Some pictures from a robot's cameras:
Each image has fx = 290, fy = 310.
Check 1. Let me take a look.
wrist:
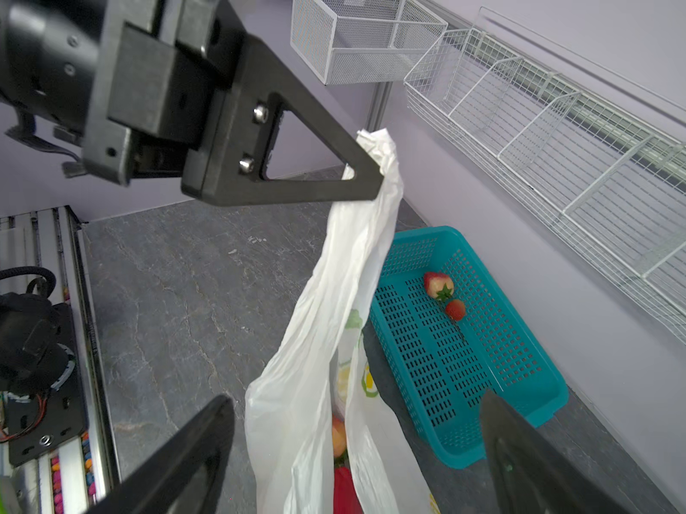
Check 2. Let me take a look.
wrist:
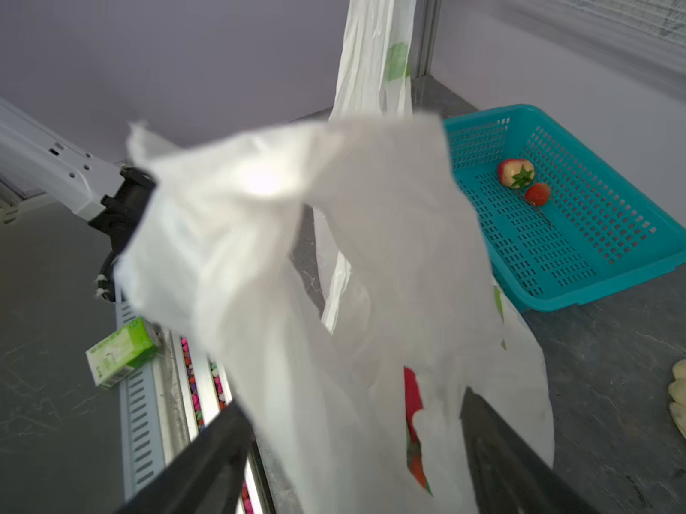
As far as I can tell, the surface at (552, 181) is 50 cm from the camera.
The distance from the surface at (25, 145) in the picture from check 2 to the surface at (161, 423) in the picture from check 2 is 33 cm.
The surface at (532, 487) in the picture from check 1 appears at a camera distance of 7 cm.
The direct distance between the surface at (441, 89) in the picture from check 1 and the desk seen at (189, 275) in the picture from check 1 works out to 64 cm.
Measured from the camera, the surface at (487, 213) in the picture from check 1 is 64 cm away.
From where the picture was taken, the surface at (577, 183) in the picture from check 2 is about 46 cm away.
